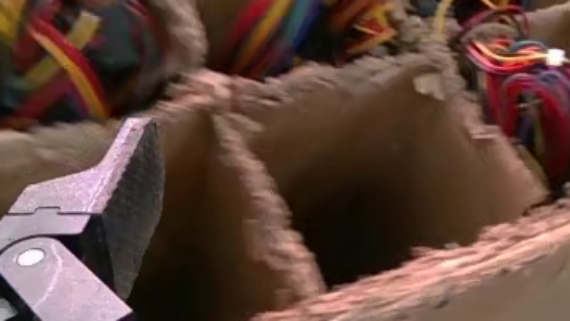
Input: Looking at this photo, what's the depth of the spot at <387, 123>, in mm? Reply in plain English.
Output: Measured from the camera, the spot at <387, 123> is 287 millimeters away.
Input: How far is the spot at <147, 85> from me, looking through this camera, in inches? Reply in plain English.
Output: In this image, the depth of the spot at <147, 85> is roughly 10.4 inches.
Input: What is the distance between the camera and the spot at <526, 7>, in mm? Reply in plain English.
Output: Along the camera's viewing axis, the spot at <526, 7> is 310 millimeters out.
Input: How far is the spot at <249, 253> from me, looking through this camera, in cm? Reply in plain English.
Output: The spot at <249, 253> sits 23.7 centimeters from the camera.
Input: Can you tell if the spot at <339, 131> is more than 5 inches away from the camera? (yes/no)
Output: yes
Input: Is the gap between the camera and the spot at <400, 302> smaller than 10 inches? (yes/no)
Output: yes
